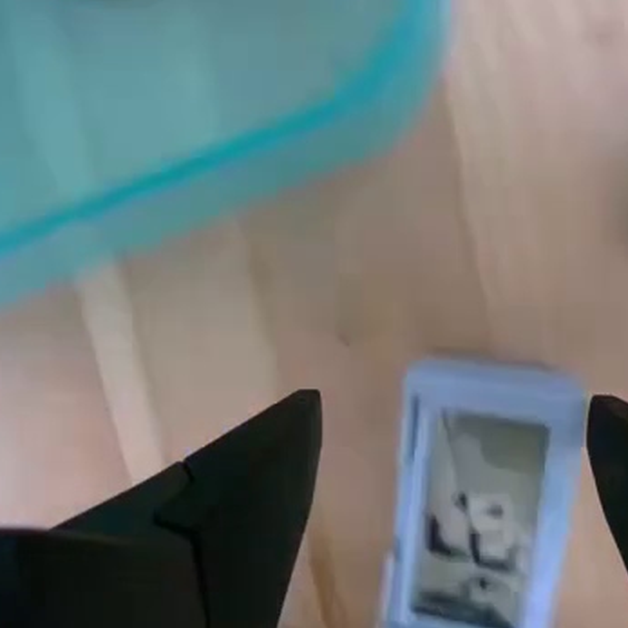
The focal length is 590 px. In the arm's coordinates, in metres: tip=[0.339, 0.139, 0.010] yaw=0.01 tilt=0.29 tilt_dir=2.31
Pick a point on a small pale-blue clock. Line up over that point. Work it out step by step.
Small pale-blue clock: pixel (469, 496)
Going straight down, the gripper lands at: (457, 402)
Gap right in the picture: about 0.003 m
Gap up in the picture: about -0.020 m
Picture right, in the arm's axes = (cos(yaw), sin(yaw)) = (cos(0.01), sin(0.01)) = (1.000, 0.010)
Picture up, in the arm's axes = (-sin(yaw), cos(yaw)) = (-0.010, 1.000)
Move = gap right * picture right + gap up * picture up = 0.003 * (1.000, 0.010) + (-0.020) * (-0.010, 1.000) = (0.003, -0.020) m
New position = tip + move = (0.339, 0.139) + (0.003, -0.020) = (0.342, 0.119) m
Distance to move = sqrt(0.003^2 + (-0.020)^2) = 0.02022 m
Lined up to begin with (within 0.02 m)? 0.02022 >= 0.02, so no
